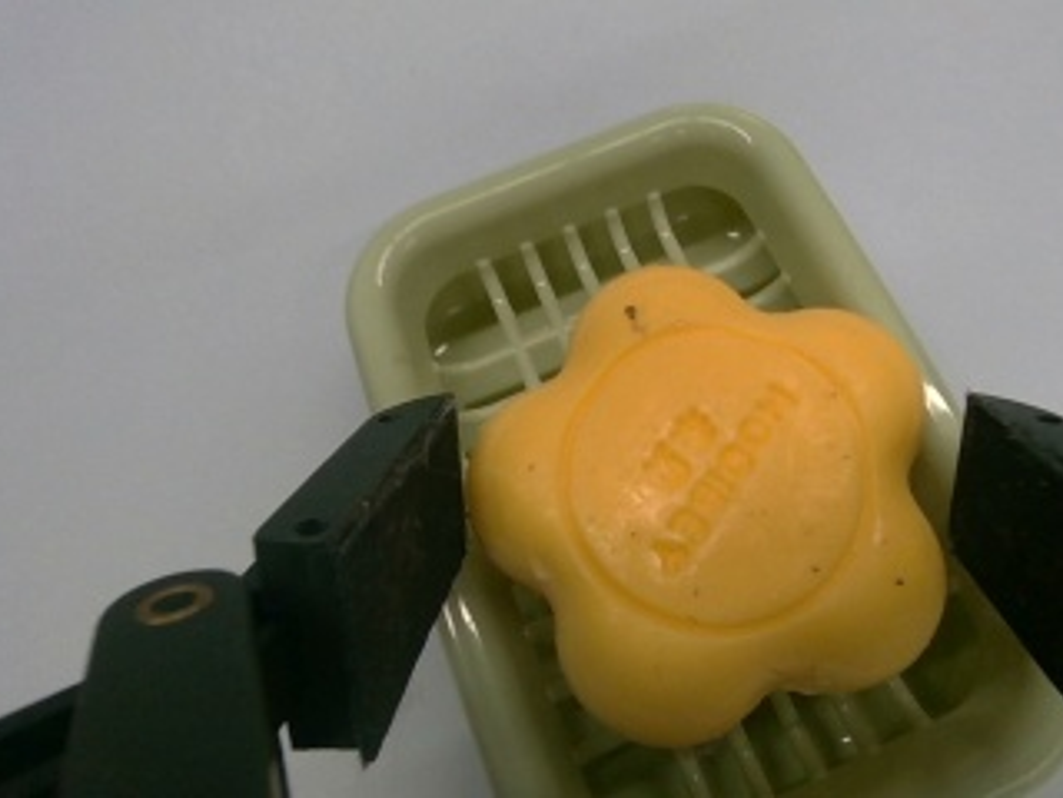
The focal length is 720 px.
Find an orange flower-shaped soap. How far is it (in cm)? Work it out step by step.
Location: (692, 503)
Edge pixels: (637, 275), (776, 691)
Apparent span = √((776 − 637)² + (691 − 275)²) = 439 px
True span ≈ 5.2 cm
Distance = focal length × true span ÷ apparent span = 720 × 5.2 ÷ 439 = 8.5 cm
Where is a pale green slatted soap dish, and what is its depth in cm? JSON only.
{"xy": [682, 191], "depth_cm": 13.7}
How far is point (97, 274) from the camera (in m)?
0.16
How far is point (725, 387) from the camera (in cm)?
9.1
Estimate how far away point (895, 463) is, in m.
0.09
